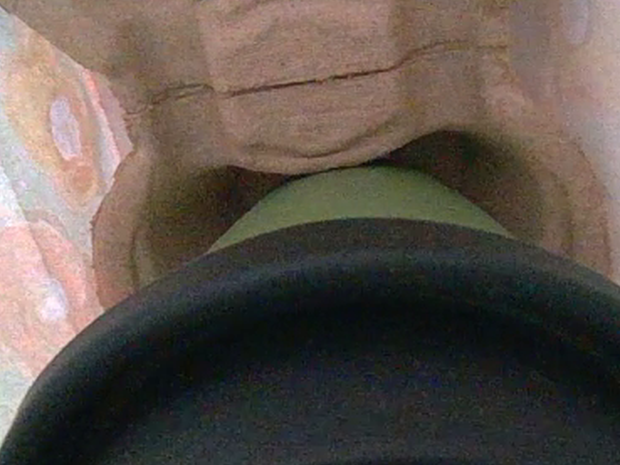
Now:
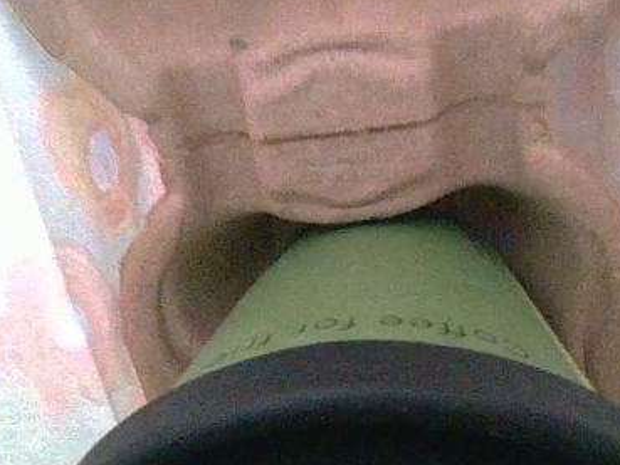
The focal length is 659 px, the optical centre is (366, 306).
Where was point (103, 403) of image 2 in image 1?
hidden
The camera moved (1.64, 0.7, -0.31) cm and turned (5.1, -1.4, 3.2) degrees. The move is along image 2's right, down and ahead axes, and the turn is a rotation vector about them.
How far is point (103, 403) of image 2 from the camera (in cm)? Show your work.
In image 1: hidden, so can't triangulate
Estimated depth: about 19.9 cm
